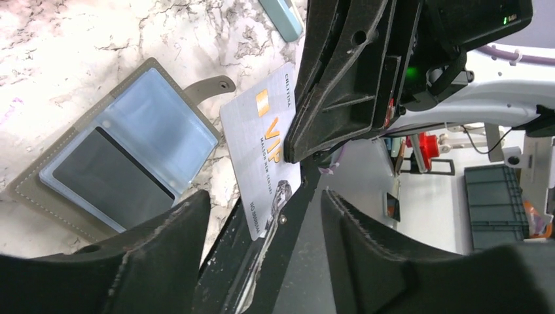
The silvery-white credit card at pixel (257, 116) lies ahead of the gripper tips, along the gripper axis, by 0.8 inches.
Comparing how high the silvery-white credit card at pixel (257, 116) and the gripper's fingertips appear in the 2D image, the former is higher.
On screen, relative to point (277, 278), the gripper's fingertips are higher.
